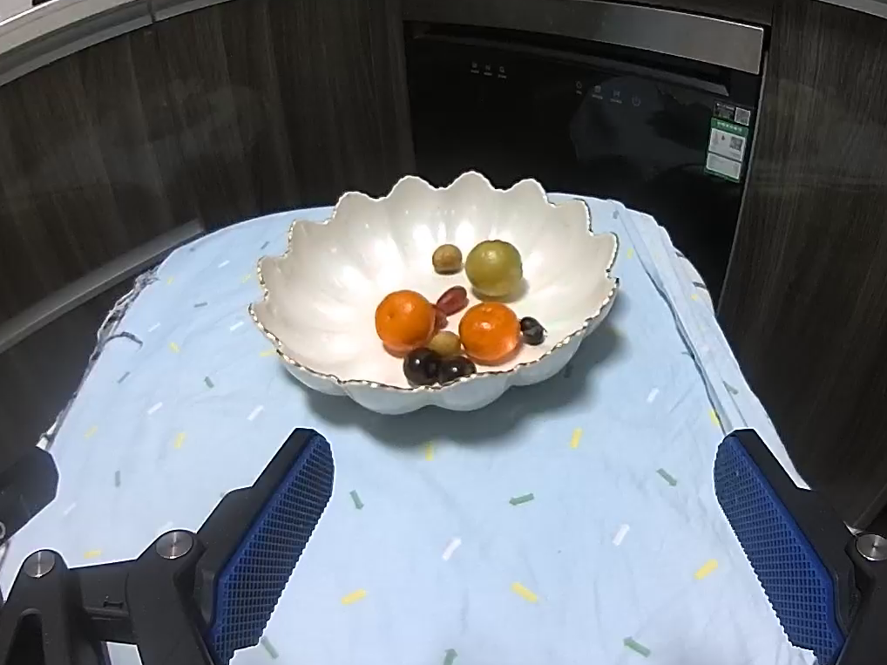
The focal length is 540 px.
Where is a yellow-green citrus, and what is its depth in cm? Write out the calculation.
Pixel: (496, 269)
Opposite edges: (464, 270), (522, 270)
Size in pixels = 522 - 464 = 58 px
Actual size ≈ 4.7 cm
Distance from the camera = focal length · actual size / size in pixels = 540 · 4.7 / 58 = 43.8 cm
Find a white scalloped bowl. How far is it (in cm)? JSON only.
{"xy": [341, 282], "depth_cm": 46.3}
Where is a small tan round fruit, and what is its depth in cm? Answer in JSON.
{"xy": [446, 258], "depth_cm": 47.9}
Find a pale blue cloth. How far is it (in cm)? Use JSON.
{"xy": [472, 553], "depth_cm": 27.2}
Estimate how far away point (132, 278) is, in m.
0.652
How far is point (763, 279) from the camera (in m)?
0.581
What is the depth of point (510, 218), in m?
0.502
